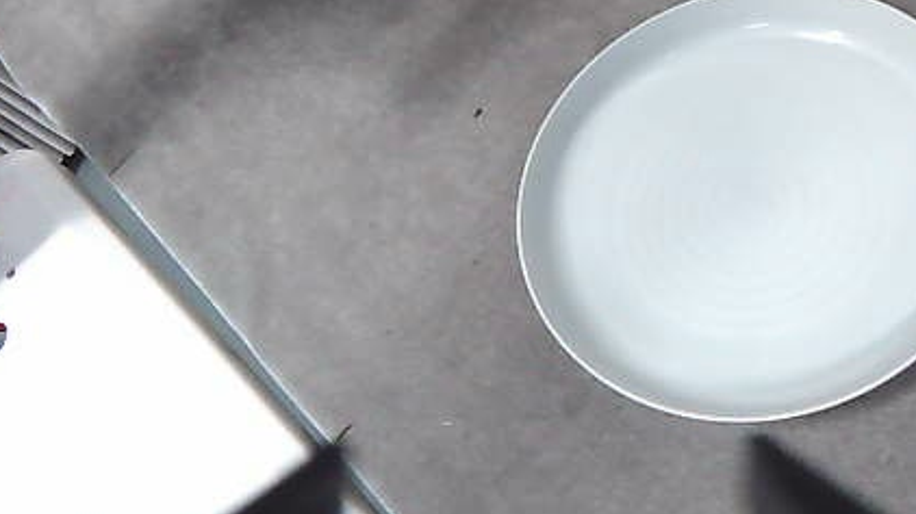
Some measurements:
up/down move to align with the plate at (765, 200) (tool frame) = Down by 5.6 cm
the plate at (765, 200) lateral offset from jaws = Right by 8.8 cm
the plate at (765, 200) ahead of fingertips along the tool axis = 26.3 cm
